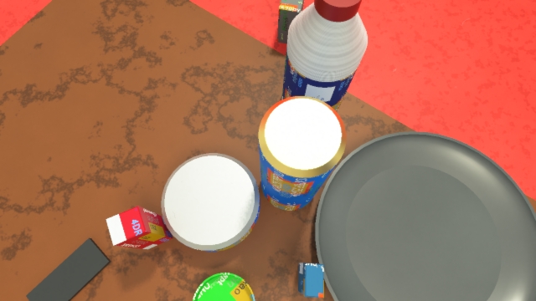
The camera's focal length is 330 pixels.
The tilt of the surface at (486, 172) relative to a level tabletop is 29 deg.
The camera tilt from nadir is 19 deg.
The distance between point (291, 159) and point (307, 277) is 105 millimetres.
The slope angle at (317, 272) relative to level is 0 deg.
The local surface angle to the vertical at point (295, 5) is 90 deg.
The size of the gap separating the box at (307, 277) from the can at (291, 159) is 47 millimetres.
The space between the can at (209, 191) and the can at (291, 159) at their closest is 4 millimetres.
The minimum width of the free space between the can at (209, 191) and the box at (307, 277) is 51 millimetres.
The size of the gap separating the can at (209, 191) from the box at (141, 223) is 4 millimetres.
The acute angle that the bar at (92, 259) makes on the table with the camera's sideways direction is 47 deg.
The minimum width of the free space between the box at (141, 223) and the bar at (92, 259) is 33 millimetres.
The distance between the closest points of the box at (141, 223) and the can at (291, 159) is 93 millimetres.
